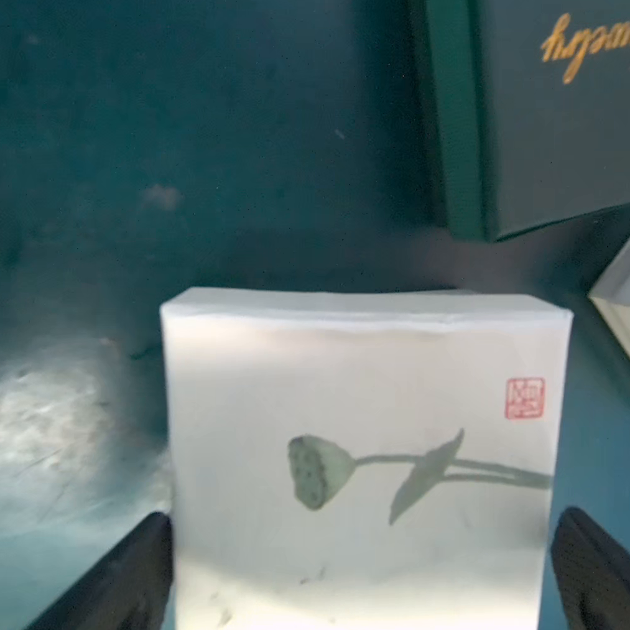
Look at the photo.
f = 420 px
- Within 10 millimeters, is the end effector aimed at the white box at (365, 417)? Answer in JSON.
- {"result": false}
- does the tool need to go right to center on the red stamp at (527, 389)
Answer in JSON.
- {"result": true}
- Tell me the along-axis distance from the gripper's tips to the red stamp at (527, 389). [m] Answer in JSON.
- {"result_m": 0.016}
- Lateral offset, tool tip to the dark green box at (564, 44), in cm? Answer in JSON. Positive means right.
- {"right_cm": 5.3}
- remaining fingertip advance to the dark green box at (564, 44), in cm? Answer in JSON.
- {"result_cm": 6.2}
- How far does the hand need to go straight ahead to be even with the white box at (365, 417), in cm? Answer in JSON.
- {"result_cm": 1.1}
